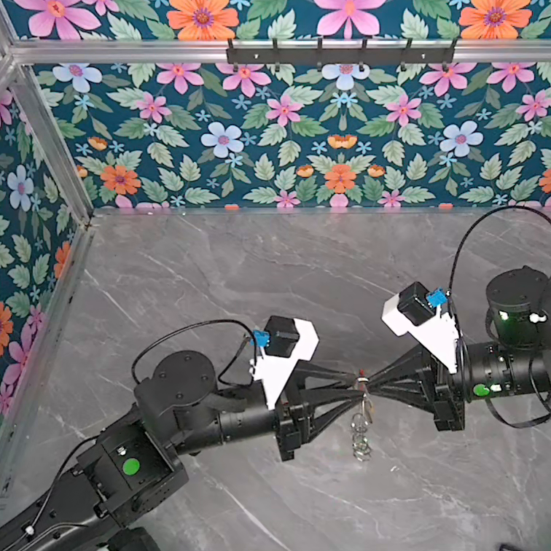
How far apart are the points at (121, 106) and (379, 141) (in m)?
0.53
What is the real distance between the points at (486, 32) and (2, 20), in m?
0.83
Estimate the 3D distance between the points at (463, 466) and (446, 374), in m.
0.43
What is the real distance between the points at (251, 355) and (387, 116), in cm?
70.9
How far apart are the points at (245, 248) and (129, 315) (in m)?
0.28
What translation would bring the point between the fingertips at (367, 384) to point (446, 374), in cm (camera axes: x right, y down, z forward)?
6.9, -2.8, -7.8
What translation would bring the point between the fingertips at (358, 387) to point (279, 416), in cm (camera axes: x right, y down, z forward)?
-8.3, 1.2, -7.1
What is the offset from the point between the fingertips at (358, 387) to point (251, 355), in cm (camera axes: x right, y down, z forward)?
-11.0, -4.9, -7.3
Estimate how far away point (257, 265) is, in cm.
113.7
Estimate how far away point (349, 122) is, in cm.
109.4
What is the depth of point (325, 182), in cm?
120.9
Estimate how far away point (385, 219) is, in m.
1.22
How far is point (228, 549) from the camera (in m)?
0.80
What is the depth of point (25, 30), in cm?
93.2
